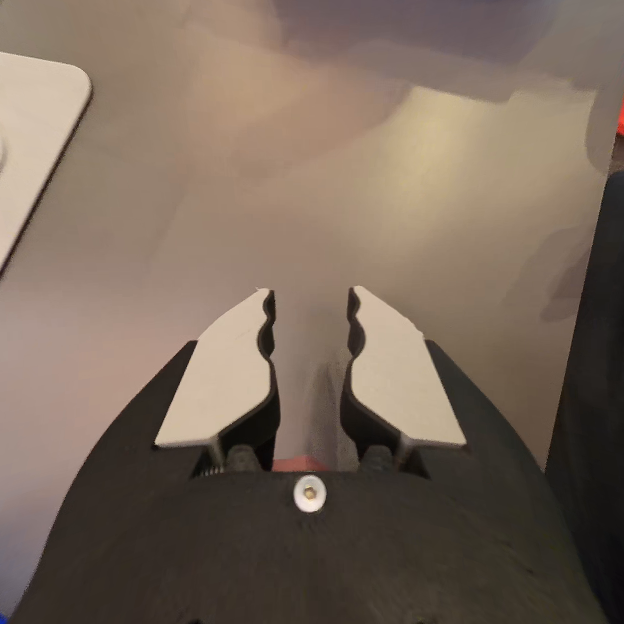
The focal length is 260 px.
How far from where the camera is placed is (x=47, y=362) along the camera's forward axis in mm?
191

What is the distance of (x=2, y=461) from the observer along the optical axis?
0.180 m

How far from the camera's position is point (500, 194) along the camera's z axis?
0.610 feet

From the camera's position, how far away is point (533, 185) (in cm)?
18.5

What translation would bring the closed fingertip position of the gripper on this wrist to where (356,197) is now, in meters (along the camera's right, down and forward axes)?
(0.033, -0.075, 0.052)

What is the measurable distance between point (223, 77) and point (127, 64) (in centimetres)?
9.4

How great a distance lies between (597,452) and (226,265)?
10.15 inches

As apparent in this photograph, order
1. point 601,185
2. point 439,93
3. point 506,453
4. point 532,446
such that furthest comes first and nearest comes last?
1. point 439,93
2. point 601,185
3. point 532,446
4. point 506,453

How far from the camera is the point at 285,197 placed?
0.200m

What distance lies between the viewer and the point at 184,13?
242mm

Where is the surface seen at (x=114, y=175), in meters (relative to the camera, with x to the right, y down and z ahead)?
(-0.163, -0.112, 0.216)

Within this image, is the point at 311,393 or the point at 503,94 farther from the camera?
the point at 503,94

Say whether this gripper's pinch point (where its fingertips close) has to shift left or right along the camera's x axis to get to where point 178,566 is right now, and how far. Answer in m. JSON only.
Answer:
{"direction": "left", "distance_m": 0.021}

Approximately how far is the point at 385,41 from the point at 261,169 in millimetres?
152

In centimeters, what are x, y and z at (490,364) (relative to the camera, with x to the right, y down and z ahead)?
(11.3, 3.3, 16.6)

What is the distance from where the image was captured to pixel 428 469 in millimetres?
56

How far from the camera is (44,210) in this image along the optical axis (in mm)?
215

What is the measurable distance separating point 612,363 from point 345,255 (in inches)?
6.90

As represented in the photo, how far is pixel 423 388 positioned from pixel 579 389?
0.518ft

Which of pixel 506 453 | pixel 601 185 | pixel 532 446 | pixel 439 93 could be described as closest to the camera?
pixel 506 453

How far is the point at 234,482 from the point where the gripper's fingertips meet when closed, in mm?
103

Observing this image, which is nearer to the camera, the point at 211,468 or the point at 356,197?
the point at 211,468

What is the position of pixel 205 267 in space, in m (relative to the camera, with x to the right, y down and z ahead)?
(-0.080, -0.033, 0.195)

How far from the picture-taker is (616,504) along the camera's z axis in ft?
0.462

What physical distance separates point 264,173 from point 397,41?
15.8cm

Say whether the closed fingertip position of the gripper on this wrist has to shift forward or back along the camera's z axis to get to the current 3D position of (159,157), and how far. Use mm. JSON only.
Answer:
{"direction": "forward", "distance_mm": 73}

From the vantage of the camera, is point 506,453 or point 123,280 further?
point 123,280
